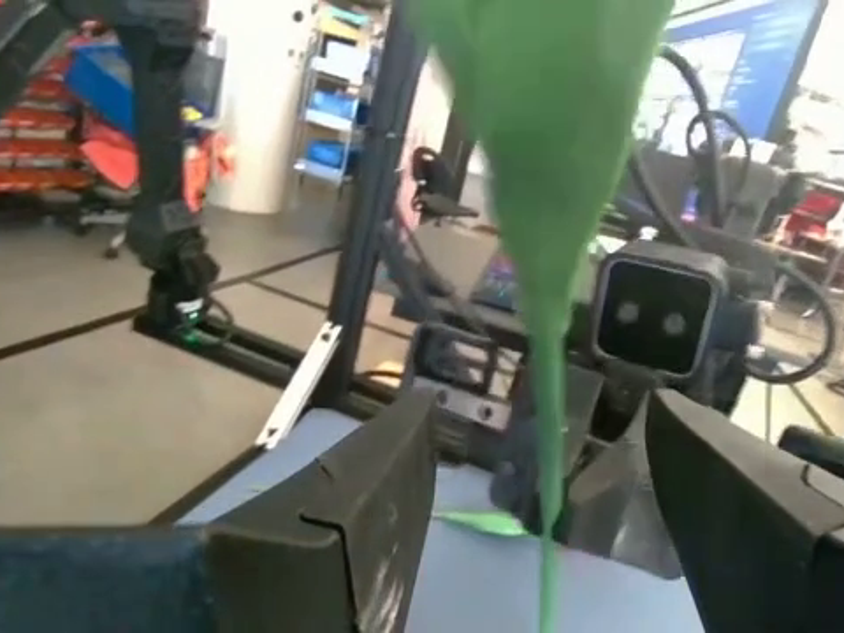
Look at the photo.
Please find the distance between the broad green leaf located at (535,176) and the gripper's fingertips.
~4.7 centimetres.

